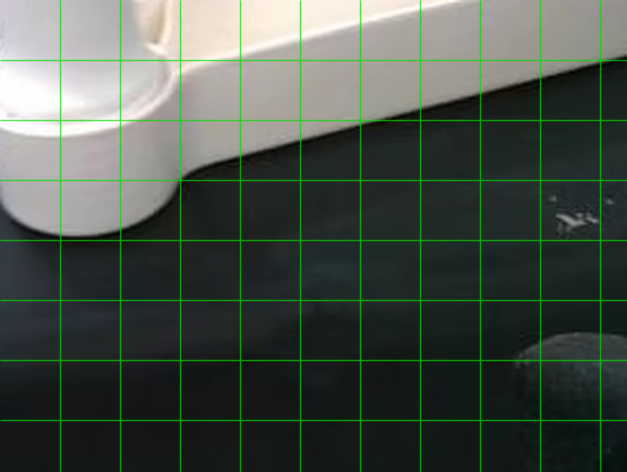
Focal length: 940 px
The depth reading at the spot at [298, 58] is 0.243m.
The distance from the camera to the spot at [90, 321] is 0.209m.
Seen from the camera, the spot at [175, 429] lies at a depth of 0.208m.
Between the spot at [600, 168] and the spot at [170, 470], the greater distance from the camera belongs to the spot at [600, 168].
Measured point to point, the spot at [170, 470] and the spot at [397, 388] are 0.056m apart.
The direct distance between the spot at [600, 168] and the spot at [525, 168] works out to 0.018m.
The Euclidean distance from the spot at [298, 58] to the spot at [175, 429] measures 0.100m.
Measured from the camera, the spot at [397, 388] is 0.219m away.
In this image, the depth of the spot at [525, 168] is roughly 0.252m.
